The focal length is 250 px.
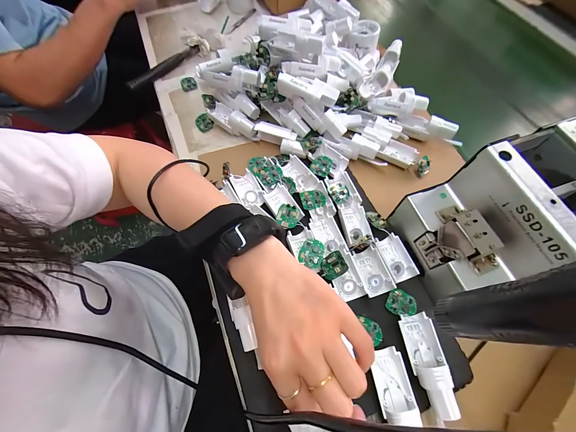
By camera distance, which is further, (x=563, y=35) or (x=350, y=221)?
(x=563, y=35)

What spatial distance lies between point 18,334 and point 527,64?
3.729 ft

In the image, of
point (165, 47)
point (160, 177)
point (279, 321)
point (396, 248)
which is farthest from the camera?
point (165, 47)

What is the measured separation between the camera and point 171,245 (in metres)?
0.51

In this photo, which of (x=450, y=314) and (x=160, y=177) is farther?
(x=160, y=177)

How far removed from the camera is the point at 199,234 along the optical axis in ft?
0.70

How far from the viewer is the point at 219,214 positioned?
8.91 inches

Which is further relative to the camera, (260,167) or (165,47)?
(165,47)

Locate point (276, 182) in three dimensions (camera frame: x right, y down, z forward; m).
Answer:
(-0.016, -0.047, 0.351)

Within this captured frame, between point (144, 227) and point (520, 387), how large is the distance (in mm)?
1255

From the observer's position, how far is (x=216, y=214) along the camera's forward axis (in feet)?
0.74

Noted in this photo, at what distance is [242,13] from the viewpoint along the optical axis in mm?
607

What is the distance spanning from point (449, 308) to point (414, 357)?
101 millimetres

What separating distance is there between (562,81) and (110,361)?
107.1 centimetres

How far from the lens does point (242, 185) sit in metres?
0.38

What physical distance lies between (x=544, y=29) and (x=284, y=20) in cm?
67.8

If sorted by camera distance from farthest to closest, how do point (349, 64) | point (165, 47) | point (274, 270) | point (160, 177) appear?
point (165, 47), point (349, 64), point (160, 177), point (274, 270)

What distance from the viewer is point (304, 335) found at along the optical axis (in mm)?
164

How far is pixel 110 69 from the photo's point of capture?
25.36 inches

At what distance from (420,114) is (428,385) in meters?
0.38

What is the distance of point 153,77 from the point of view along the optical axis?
496mm

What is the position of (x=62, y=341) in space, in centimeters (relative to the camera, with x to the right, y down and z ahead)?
(-17.7, 9.9, 19.5)

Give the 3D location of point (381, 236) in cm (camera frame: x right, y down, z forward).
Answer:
(12.5, 2.7, 33.4)
